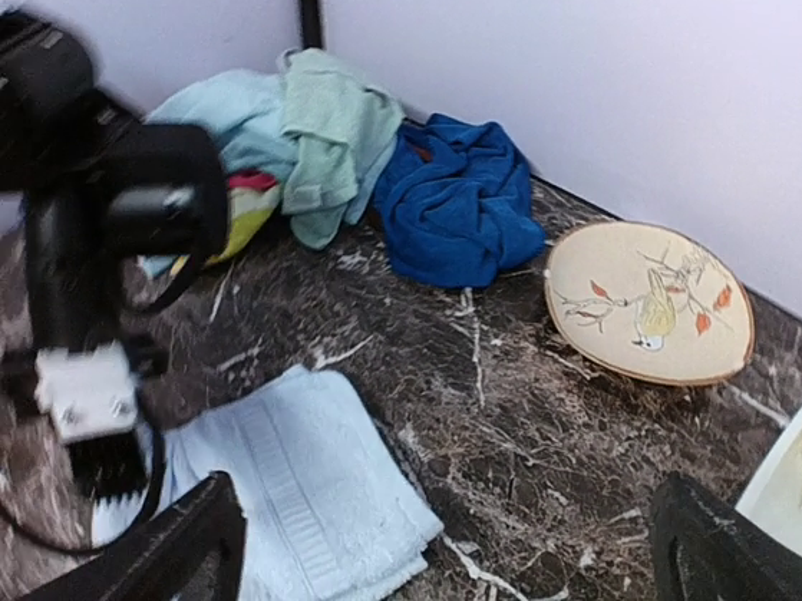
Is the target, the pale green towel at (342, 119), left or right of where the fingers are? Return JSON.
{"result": "left"}

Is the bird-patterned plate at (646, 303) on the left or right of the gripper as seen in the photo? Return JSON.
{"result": "right"}

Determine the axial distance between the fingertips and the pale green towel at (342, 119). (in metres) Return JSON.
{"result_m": 0.414}

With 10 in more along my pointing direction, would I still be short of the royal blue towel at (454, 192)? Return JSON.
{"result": true}

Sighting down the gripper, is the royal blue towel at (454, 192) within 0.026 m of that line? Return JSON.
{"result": false}

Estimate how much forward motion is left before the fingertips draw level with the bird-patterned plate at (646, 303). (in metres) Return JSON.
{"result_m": 0.290}

